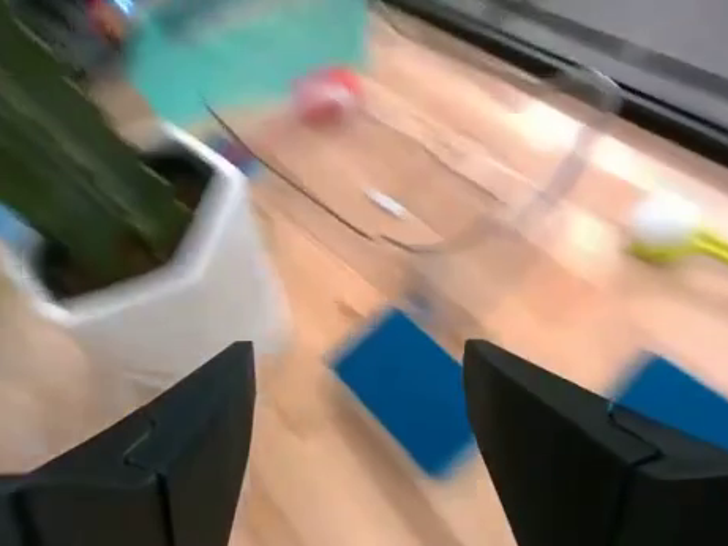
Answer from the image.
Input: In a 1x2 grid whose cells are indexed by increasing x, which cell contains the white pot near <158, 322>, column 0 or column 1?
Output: column 0
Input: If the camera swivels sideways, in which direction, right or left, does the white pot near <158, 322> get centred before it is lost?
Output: left
